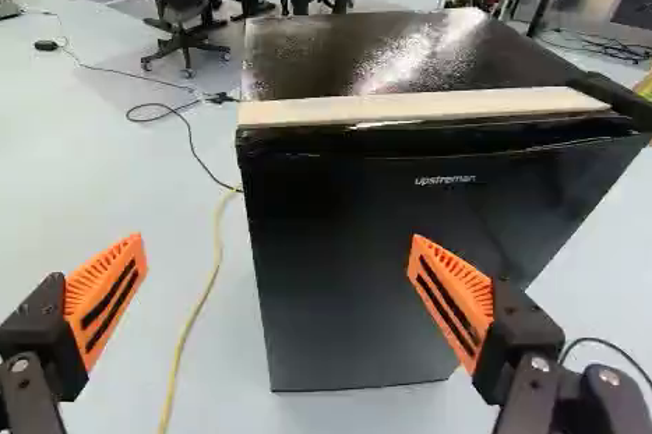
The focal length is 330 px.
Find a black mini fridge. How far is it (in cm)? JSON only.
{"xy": [492, 183], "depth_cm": 39.6}
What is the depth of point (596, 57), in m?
2.447
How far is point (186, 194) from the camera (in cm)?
145.8
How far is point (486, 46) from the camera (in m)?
0.515
